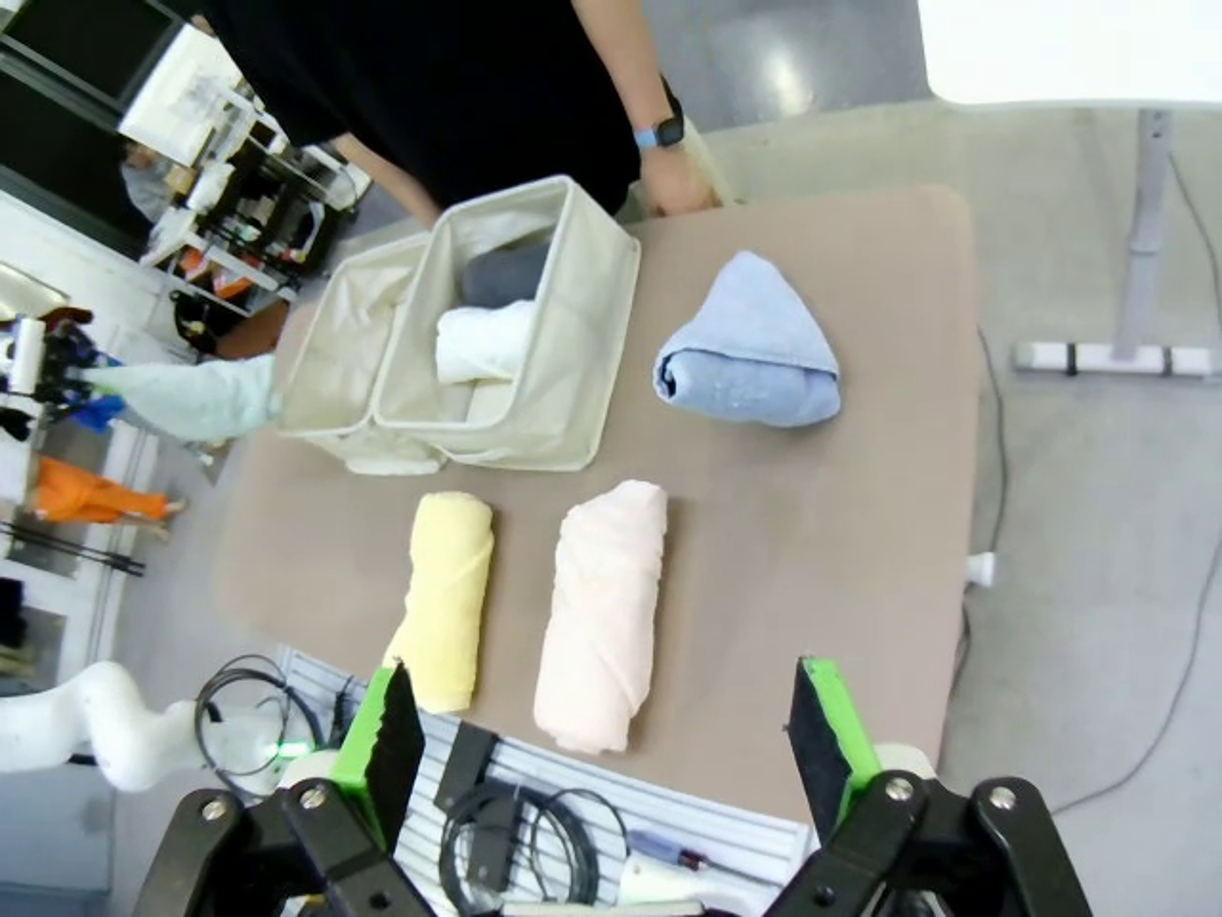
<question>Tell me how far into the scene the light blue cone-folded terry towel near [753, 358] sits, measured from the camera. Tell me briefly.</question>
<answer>50.9 cm, roughly.</answer>
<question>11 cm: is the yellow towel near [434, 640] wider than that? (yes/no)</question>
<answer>no</answer>
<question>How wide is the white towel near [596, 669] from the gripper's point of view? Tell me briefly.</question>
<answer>About 9.0 cm, judging by the image.</answer>
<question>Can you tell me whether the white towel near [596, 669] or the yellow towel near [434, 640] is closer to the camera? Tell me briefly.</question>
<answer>Pretty sure it's the white towel.</answer>
